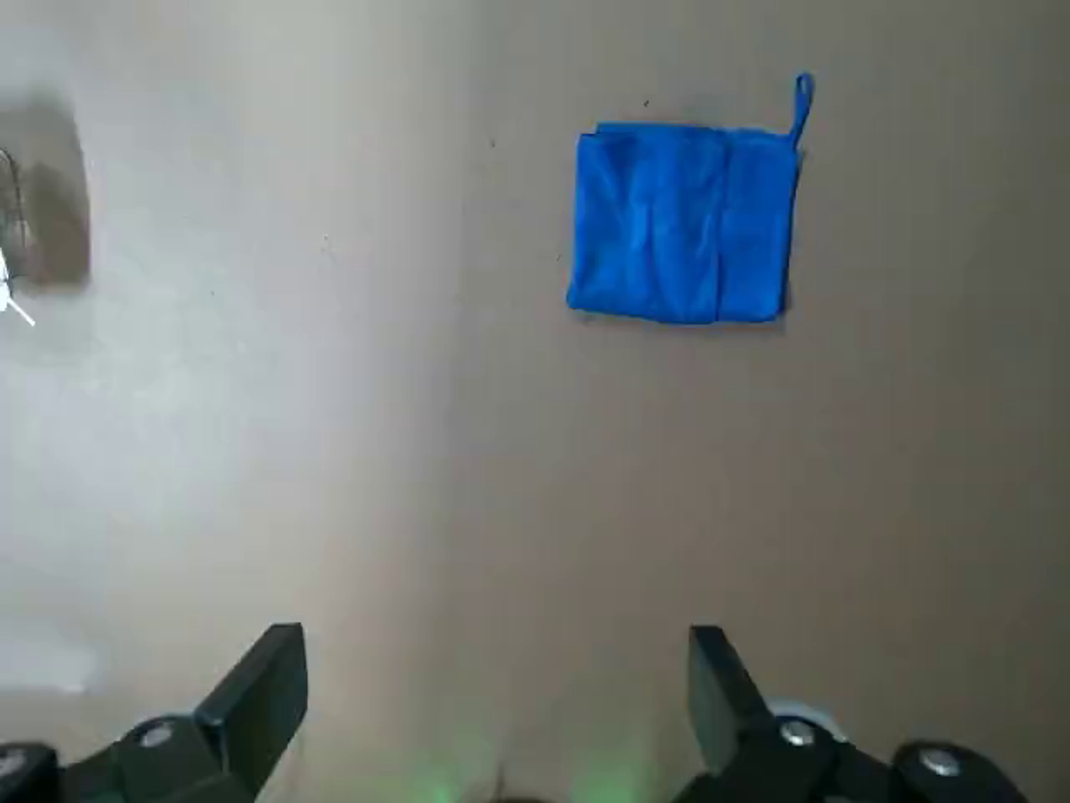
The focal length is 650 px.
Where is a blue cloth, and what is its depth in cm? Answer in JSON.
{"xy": [681, 204], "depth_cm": 49.9}
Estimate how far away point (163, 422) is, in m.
0.57
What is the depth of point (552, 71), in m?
0.49
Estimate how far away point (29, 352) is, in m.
0.56
